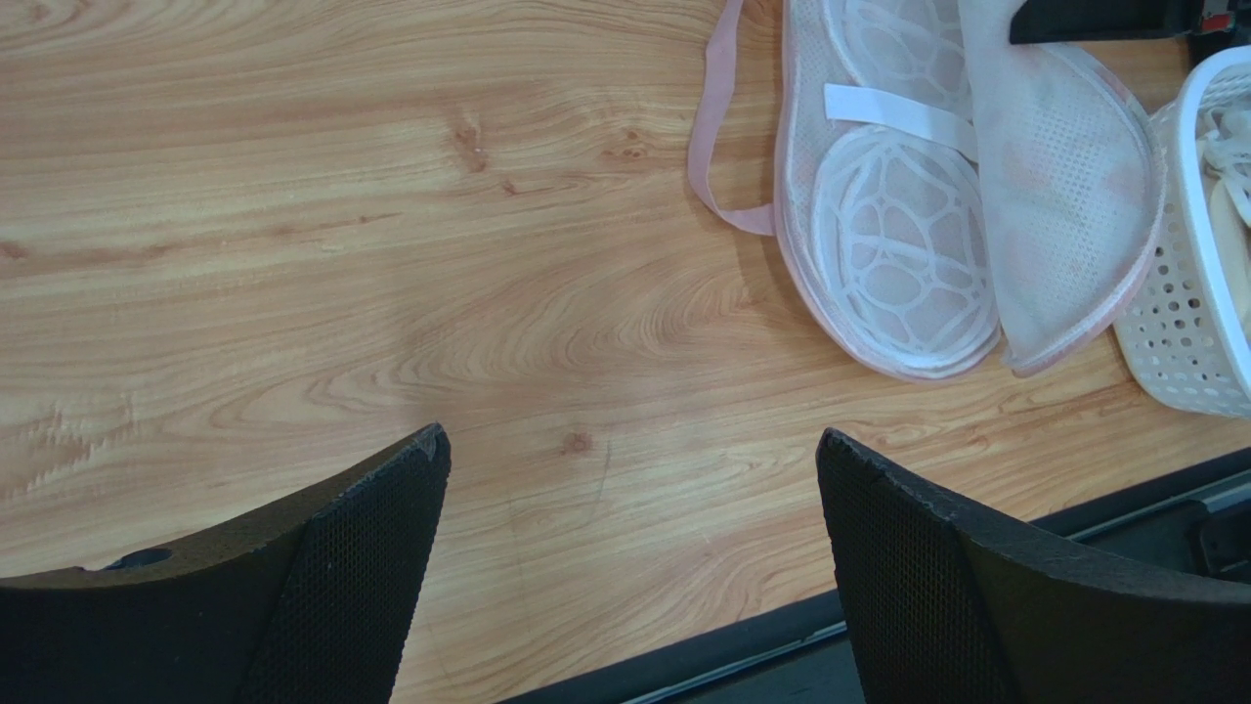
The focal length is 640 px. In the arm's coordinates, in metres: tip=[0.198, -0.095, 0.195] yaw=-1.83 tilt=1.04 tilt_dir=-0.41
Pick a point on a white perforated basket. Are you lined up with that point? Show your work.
White perforated basket: at (1179, 329)
Spot straight below the gripper: (544, 443)
Error right in the image ~ 0.375 m
Error up in the image ~ 0.073 m
Image right, in the arm's axes = (cos(yaw), sin(yaw)) = (cos(-1.83), sin(-1.83)) = (-0.256, -0.967)
Image up, in the arm's axes = (-sin(yaw), cos(yaw)) = (0.967, -0.256)
Move = error right * image right + error up * image up = 0.375 * (-0.256, -0.967) + 0.073 * (0.967, -0.256) = (-0.025, -0.381) m
New position = tip + move = (0.198, -0.095) + (-0.025, -0.381) = (0.173, -0.476) m
Length of the move = sqrt((-0.025)**2 + (-0.381)**2) = 0.382 m
Lined up (within 0.02 m)? 0.382 >= 0.02, so no
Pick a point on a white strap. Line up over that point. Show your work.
White strap: at (857, 104)
Spot straight below the gripper: (544, 443)
Error right in the image ~ 0.183 m
Error up in the image ~ 0.209 m
Image right, in the arm's axes = (cos(yaw), sin(yaw)) = (cos(-1.83), sin(-1.83)) = (-0.256, -0.967)
Image up, in the arm's axes = (-sin(yaw), cos(yaw)) = (0.967, -0.256)
Move = error right * image right + error up * image up = 0.183 * (-0.256, -0.967) + 0.209 * (0.967, -0.256) = (0.155, -0.230) m
New position = tip + move = (0.198, -0.095) + (0.155, -0.230) = (0.353, -0.325) m
Length of the move = sqrt(0.155**2 + (-0.230)**2) = 0.277 m
Lined up already (within 0.02 m)? 0.277 >= 0.02, so no
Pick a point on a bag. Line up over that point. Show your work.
Bag: at (966, 231)
Spot straight below the gripper: (544, 443)
Error right in the image ~ 0.262 m
Error up in the image ~ 0.138 m
Image right, in the arm's axes = (cos(yaw), sin(yaw)) = (cos(-1.83), sin(-1.83)) = (-0.256, -0.967)
Image up, in the arm's axes = (-sin(yaw), cos(yaw)) = (0.967, -0.256)
Move = error right * image right + error up * image up = 0.262 * (-0.256, -0.967) + 0.138 * (0.967, -0.256) = (0.066, -0.289) m
New position = tip + move = (0.198, -0.095) + (0.066, -0.289) = (0.264, -0.384) m
Length of the move = sqrt(0.066**2 + (-0.289)**2) = 0.296 m
Lined up already (within 0.02 m)? 0.296 >= 0.02, so no
